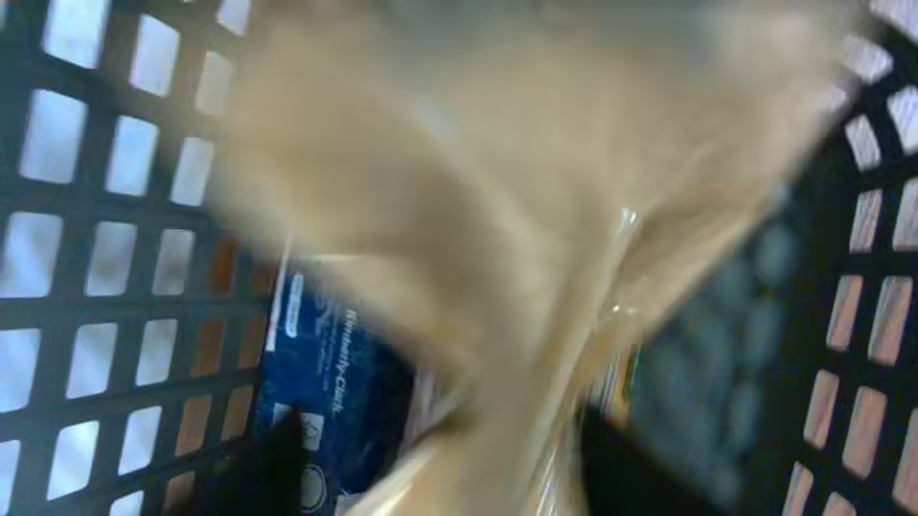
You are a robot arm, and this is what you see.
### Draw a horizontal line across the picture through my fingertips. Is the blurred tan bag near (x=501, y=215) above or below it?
above

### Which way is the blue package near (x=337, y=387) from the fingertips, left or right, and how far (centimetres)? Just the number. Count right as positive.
-4.9

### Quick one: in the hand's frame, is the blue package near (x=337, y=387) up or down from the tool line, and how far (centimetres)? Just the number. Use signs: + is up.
-5.6

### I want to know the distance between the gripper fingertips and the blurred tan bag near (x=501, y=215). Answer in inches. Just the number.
3.8

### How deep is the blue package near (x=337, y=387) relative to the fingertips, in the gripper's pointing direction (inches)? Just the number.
2.9

